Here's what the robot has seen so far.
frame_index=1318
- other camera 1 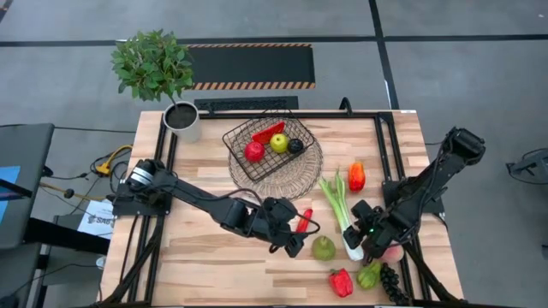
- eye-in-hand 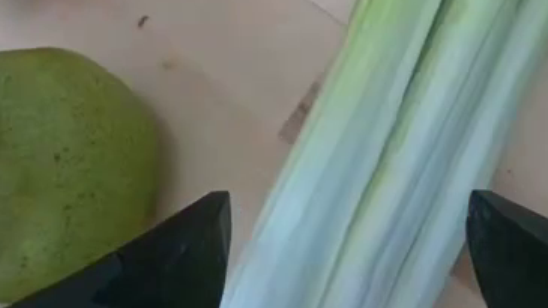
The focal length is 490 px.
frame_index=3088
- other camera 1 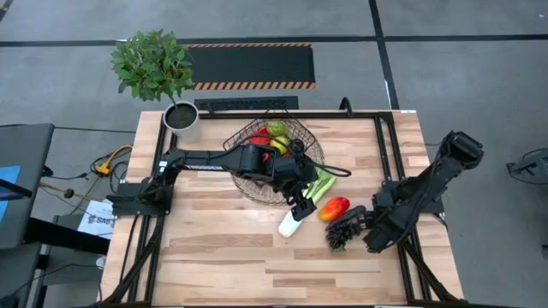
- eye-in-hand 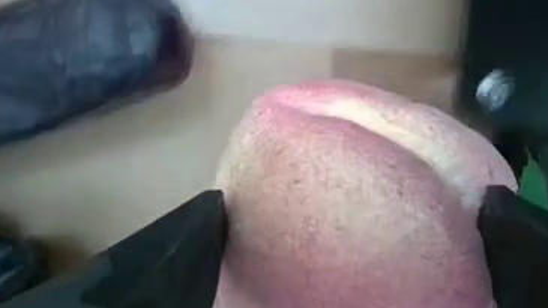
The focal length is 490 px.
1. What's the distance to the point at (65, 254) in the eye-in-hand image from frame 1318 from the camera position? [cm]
14.5
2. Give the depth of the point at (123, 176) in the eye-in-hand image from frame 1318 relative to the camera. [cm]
15.4
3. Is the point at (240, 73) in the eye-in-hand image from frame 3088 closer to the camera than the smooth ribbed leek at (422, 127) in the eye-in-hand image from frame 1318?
nope
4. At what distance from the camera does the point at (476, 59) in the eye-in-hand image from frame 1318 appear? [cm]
11.7
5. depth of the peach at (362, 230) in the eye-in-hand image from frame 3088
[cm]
9.4
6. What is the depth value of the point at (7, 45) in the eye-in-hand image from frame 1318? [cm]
21.3
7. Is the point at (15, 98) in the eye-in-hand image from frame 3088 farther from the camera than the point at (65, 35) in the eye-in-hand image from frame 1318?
nope
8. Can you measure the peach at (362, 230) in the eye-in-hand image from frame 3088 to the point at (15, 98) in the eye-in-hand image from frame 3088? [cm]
8.1
